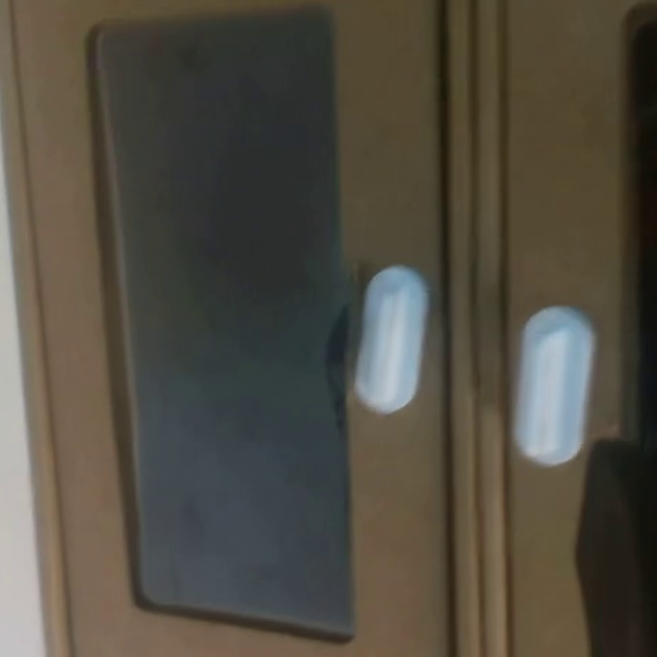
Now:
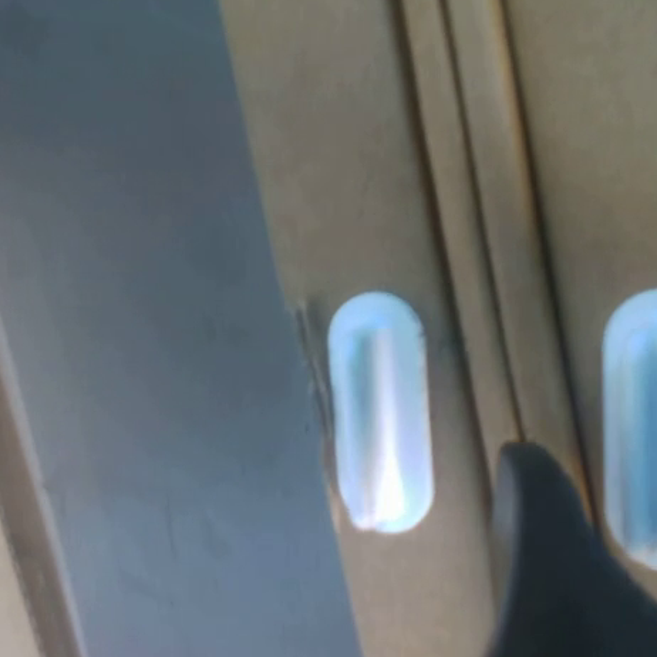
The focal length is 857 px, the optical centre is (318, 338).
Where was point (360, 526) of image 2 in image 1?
[366, 404]
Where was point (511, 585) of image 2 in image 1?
on the gripper
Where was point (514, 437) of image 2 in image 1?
[469, 363]
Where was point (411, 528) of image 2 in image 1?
[396, 409]
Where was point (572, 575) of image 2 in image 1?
on the gripper
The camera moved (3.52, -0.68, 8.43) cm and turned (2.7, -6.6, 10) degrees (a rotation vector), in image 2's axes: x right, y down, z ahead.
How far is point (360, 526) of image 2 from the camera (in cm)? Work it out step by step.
Match in image 1: (366, 404)
Lens distortion: small
Corrected for the turn = (366, 404) rotated by (-2.7, 6.6, -10) degrees = (481, 428)
Shift in x = 481 - 360 = 121 px
Pixels from centre = 481 - 318 = 163 px
Depth = (focal length * move right - pixels from centre * move ahead) / shift = (857 * 3.52 - 163 * 8.43) / 121 = (3016.64 - 1374.09) / 121 = 1642.55 / 121 = 13.6 cm
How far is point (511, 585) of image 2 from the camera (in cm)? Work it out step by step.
Match in image 1: it moves with the camera, so can't triangulate
Depth by eye ~ 7.5 cm
